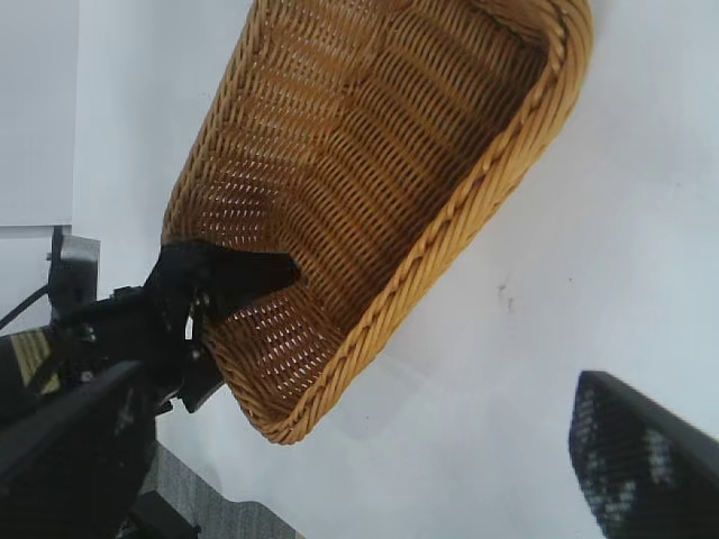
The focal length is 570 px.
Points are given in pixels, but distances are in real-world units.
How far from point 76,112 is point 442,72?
47.0 cm

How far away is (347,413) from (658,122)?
0.26m

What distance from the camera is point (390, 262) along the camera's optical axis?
36.4 centimetres

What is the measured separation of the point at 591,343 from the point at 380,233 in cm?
14.3

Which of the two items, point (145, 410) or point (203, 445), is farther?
point (203, 445)

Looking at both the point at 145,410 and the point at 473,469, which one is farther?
the point at 473,469

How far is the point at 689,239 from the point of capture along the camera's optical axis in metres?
0.26

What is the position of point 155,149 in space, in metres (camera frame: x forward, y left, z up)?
(0.536, 0.192, 0.099)

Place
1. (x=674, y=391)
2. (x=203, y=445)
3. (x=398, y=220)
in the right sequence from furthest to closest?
1. (x=203, y=445)
2. (x=398, y=220)
3. (x=674, y=391)

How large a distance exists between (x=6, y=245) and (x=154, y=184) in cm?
23.6

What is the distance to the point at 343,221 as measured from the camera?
0.39 meters

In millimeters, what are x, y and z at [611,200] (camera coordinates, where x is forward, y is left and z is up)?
(279, -120, 27)

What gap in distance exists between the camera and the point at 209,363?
0.35m

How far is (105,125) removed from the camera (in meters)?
0.59

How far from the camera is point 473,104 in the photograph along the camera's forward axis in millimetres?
323

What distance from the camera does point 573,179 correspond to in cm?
29.0

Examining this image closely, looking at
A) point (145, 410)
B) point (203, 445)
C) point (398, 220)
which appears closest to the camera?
point (145, 410)

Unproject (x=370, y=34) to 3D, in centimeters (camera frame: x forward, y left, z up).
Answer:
(36.2, -0.5, 14.0)

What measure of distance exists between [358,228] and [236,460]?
236 millimetres

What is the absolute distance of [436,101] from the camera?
0.34 m

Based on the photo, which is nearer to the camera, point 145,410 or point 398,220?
point 145,410

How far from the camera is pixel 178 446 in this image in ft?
1.76
